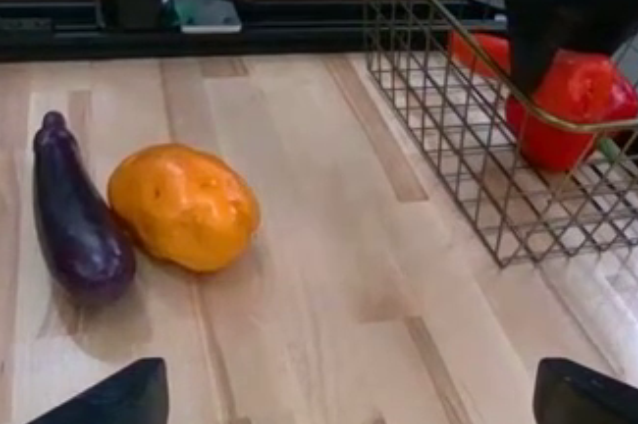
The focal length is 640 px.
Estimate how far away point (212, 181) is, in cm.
34.6
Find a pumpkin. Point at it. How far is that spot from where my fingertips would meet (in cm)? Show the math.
Where the fingertips would meet: pixel (368, 393), depth ≈ 10.9 cm
Pumpkin: pixel (181, 199), depth ≈ 33.7 cm
Ahead = object depth − fingertip depth = 33.7 − 10.9 = 22.8 cm
Right of the fingertips ≈ -7.7 cm
Down from the fingertips ≈ -6.3 cm
Straight-line distance = √(ahead² + right² + down²) = √(22.8² + (-7.7)² + (-6.3)²) = 24.9 cm
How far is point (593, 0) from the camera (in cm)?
32.1
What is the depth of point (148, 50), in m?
0.526
